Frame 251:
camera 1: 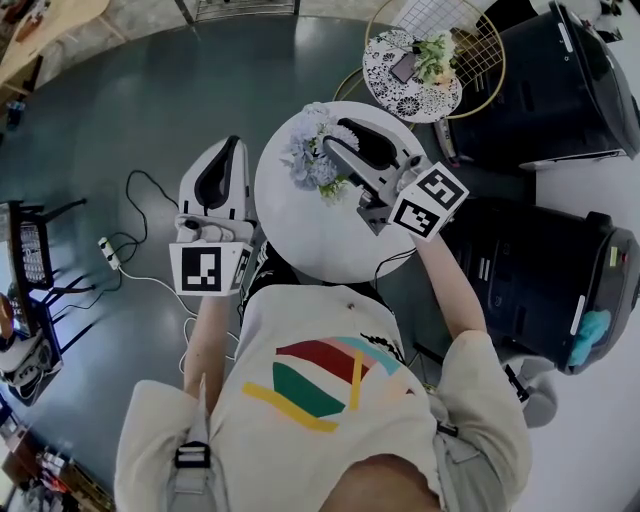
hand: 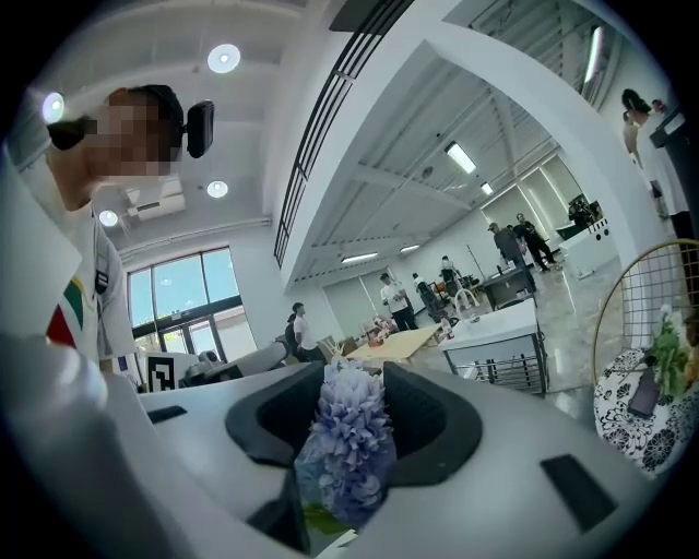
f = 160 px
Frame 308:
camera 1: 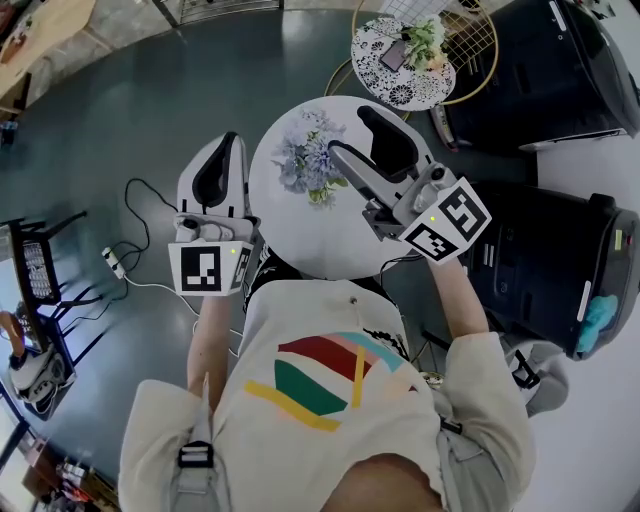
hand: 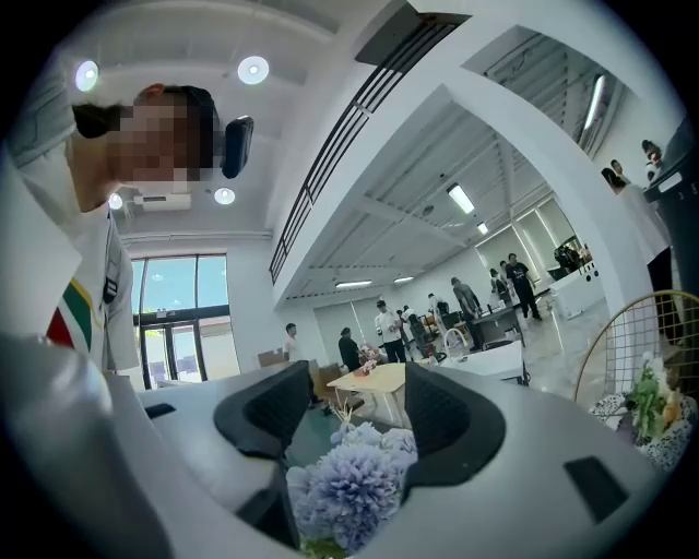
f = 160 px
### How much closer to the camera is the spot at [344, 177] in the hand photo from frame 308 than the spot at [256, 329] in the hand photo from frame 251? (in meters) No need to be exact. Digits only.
2.5

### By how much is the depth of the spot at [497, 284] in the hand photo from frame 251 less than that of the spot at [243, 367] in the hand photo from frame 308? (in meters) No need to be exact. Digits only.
1.2

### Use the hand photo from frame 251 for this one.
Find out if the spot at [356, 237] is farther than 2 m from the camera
Yes.

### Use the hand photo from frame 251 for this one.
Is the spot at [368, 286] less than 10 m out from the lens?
Yes.

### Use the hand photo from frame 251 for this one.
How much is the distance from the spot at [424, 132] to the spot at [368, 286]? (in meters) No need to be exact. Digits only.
5.3

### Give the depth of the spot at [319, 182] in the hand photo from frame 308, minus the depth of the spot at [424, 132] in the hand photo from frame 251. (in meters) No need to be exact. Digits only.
0.8

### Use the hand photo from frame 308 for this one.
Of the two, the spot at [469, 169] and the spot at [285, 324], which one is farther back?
spot at [285, 324]

